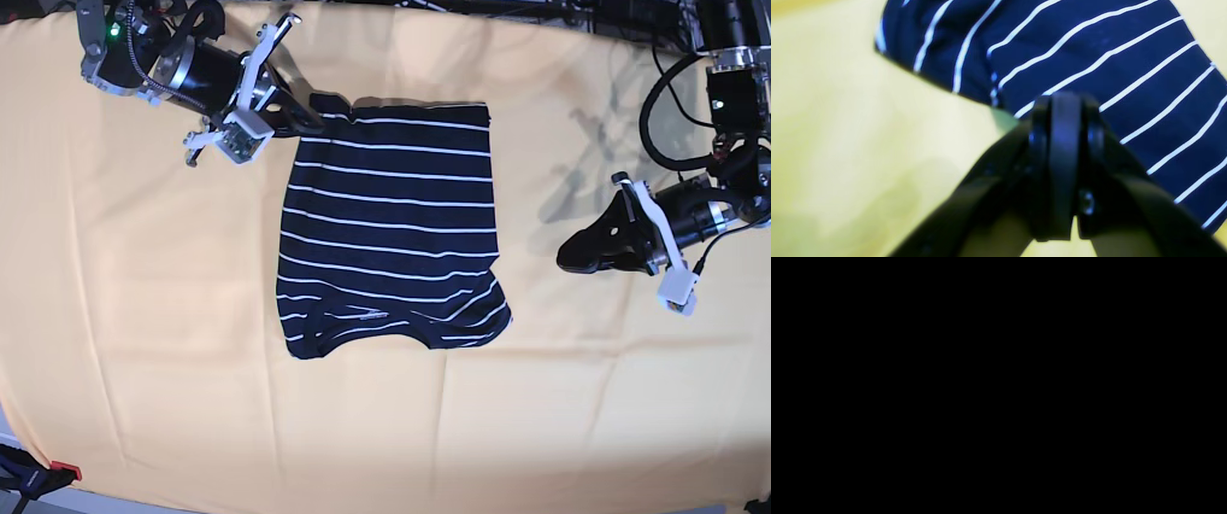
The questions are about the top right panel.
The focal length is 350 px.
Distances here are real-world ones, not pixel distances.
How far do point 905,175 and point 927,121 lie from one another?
0.038 m

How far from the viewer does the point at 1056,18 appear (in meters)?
0.282

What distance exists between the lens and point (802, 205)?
197 millimetres

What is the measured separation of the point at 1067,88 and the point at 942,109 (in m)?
0.094

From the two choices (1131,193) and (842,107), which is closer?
(1131,193)

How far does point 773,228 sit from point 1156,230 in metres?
0.193

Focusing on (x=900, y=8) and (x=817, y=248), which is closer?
(x=817, y=248)

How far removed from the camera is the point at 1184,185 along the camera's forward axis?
0.835 ft

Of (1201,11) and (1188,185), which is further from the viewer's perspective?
(1201,11)

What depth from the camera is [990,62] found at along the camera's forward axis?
25.7cm

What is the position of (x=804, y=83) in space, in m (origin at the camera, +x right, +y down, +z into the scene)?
(-0.112, -0.026, 0.226)

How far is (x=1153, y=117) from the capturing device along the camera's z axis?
27.2cm

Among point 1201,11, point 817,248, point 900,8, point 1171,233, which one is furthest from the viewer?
point 1201,11

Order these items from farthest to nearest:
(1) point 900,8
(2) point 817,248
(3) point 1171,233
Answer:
(1) point 900,8, (2) point 817,248, (3) point 1171,233

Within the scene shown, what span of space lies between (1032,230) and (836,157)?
0.482 feet

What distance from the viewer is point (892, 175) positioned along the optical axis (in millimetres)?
213

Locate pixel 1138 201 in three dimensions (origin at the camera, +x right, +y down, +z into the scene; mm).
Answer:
(29, 15, 68)

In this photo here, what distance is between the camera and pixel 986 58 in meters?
0.260

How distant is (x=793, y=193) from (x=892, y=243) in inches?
2.21

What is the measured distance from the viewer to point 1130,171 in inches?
3.22

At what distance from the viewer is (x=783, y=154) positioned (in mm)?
206

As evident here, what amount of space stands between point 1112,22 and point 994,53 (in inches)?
4.66

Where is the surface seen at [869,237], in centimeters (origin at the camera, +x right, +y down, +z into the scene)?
(-6.7, 5.8, 19.7)
